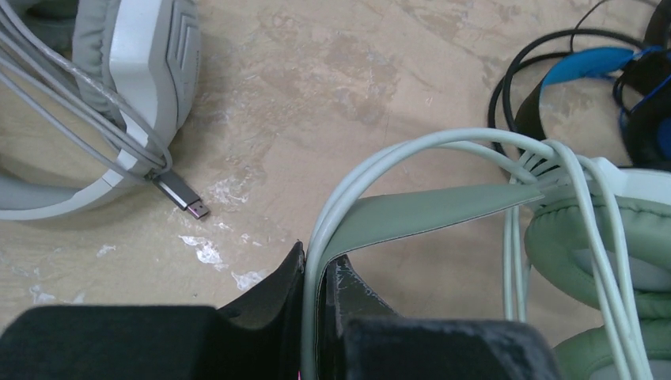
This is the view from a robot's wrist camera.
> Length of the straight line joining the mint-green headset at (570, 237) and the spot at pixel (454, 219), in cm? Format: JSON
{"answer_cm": 8.8}
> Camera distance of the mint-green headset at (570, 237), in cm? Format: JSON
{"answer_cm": 17.0}
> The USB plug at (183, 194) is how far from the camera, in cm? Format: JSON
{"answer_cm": 25.8}
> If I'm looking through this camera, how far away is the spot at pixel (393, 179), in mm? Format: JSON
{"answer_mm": 300}
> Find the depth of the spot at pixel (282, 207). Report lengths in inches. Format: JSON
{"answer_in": 11.0}
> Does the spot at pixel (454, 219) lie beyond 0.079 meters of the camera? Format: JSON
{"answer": true}
